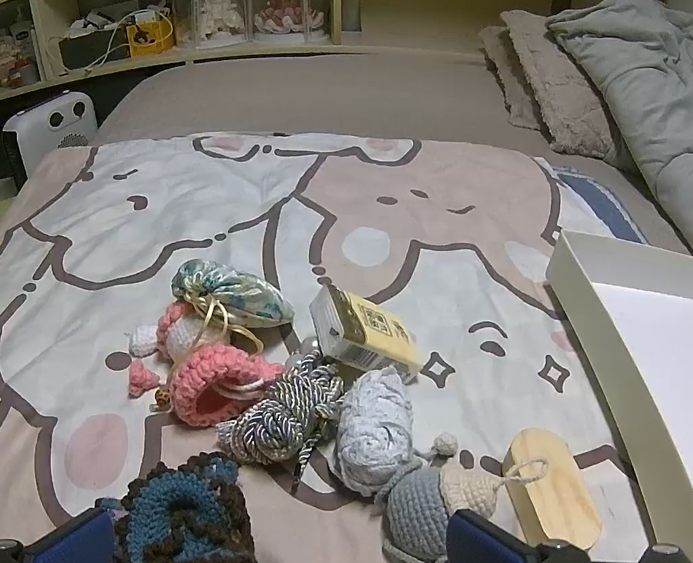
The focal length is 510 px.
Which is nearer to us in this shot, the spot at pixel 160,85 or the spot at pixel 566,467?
the spot at pixel 566,467

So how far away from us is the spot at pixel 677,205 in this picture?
619 millimeters

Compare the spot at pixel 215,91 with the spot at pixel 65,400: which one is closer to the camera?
the spot at pixel 65,400

